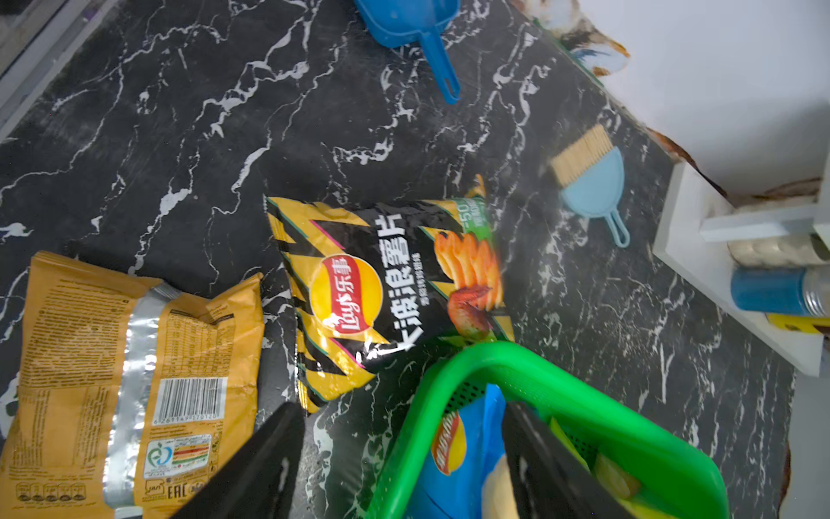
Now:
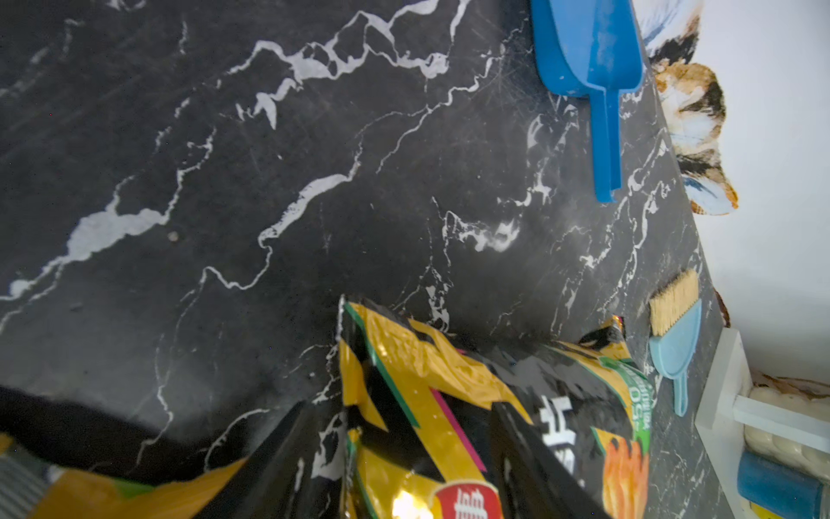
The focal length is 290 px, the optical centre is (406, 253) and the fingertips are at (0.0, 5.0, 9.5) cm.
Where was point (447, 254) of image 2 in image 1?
[341, 171]
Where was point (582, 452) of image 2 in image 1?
[412, 238]
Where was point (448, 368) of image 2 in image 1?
[319, 211]
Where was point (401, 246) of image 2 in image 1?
[309, 174]
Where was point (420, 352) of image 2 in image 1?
[304, 207]
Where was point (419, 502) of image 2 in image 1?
[315, 268]
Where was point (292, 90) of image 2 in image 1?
[226, 116]
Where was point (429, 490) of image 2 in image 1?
[318, 262]
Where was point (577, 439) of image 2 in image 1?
[406, 232]
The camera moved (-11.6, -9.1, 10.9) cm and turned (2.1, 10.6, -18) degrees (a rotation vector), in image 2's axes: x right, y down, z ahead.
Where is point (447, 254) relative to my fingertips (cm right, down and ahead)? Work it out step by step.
In image 1: (341, 171)
Lens distortion: small
Corrected for the turn = (341, 171) rotated by (-2.1, -10.6, 18) degrees = (312, 153)
Disparity in x = 312 - 447 = -135 px
Pixels from centre = 312 - 406 = -94 px
Depth = (focal length * move right - pixels from centre * move ahead) / disparity = (290 * (-11.6) - (-94) * 10.9) / (-135) = (-3364 - (-1024.6)) / (-135) = -2339.4 / (-135) = 17.3 cm
Right of the camera = (x - centre x) * depth / focal length = (447 - 406) * 17.3 / 290 = 2.4 cm
Down from the camera = (y - centre y) * depth / focal length = (254 - 253) * 17.3 / 290 = 0.1 cm
Offset = (right, down, depth) - fingertips = (2.4, 0.1, 17.3) - (0.0, 5.0, 9.5) = (2.4, -4.9, 7.8) cm
Would the fingertips close on that exact spot? no
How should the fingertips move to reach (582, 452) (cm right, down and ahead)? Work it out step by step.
In image 1: (412, 238)
Lens distortion: small
Corrected for the turn = (412, 238) rotated by (-2.1, -10.6, 18) degrees = (362, 243)
Disparity in x = 362 - 582 = -220 px
Pixels from centre = 362 - 406 = -44 px
Depth = (focal length * move right - pixels from centre * move ahead) / disparity = (290 * (-11.6) - (-44) * 10.9) / (-220) = (-3364 - (-479.6)) / (-220) = -2884.4 / (-220) = 13.1 cm
Right of the camera: about 8.0 cm
Down from the camera: about 8.4 cm
Offset = (right, down, depth) - fingertips = (8.0, 8.4, 13.1) - (0.0, 5.0, 9.5) = (8.0, 3.4, 3.6) cm
Would the fingertips close on that exact spot? no
